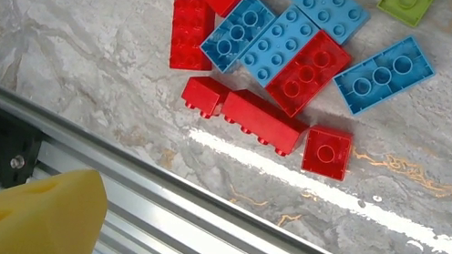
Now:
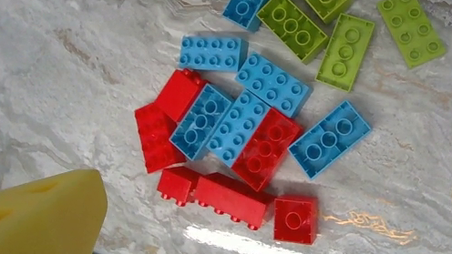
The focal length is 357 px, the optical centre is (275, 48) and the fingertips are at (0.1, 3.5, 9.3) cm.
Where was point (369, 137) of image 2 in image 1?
[426, 81]
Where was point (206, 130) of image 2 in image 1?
[242, 43]
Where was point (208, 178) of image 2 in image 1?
[237, 94]
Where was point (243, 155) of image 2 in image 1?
[280, 76]
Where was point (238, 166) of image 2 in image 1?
[273, 87]
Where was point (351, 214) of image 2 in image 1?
[387, 157]
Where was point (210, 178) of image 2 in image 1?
[240, 95]
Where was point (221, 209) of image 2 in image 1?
[249, 129]
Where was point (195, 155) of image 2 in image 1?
[226, 67]
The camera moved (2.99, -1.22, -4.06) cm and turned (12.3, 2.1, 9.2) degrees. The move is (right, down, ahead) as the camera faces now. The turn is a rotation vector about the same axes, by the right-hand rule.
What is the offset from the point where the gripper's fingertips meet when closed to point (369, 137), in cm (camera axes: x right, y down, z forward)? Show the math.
In image 1: (426, 81)
Lens distortion: small
Corrected for the turn = (426, 81) rotated by (-12.3, -2.1, -9.2) degrees = (426, 135)
Parallax in x = 426 - 369 = 57 px
Pixels from centre = 426 - 275 = 151 px
Depth = (focal length * move right - pixels from centre * move ahead) / parallax = (357 * 2.99 - 151 * (-4.06)) / 57 = (1067.43 - (-613.06)) / 57 = 1680.49 / 57 = 29.5 cm
Right of the camera = (x - centre x) * depth / focal length = (369 - 275) * 29.5 / 357 = 7.8 cm
Down from the camera = (y - centre y) * depth / focal length = (137 - 48) * 29.5 / 357 = 7.4 cm
From the fingertips = (right, down, depth) - fingertips = (7.8, 7.4, 29.5) - (0.1, 3.5, 9.3) = (7.7, 3.9, 20.2) cm
If I closed now, would that point be between the fingertips? no
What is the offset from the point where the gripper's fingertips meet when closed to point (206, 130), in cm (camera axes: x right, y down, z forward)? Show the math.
In image 1: (242, 43)
Lens distortion: small
Corrected for the turn = (242, 43) rotated by (-12.3, -2.1, -9.2) degrees = (234, 127)
Parallax in x = 234 - 206 = 28 px
Pixels from centre = 234 - 275 = -41 px
Depth = (focal length * move right - pixels from centre * move ahead) / parallax = (357 * 2.99 - (-41) * (-4.06)) / 28 = (1067.43 - 166.46) / 28 = 900.97 / 28 = 32.2 cm
Right of the camera = (x - centre x) * depth / focal length = (206 - 275) * 32.2 / 357 = -6.2 cm
Down from the camera = (y - centre y) * depth / focal length = (130 - 48) * 32.2 / 357 = 7.4 cm
From the fingertips = (right, down, depth) - fingertips = (-6.2, 7.4, 32.2) - (0.1, 3.5, 9.3) = (-6.3, 3.9, 22.9) cm
If I closed now, would that point be between the fingertips? no
